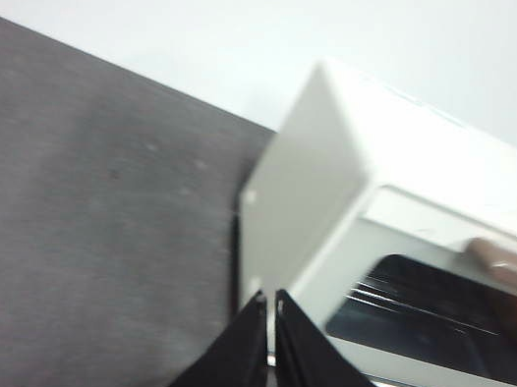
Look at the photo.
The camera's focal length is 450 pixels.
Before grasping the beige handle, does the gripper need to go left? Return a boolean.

false

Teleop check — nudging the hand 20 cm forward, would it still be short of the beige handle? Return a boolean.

false

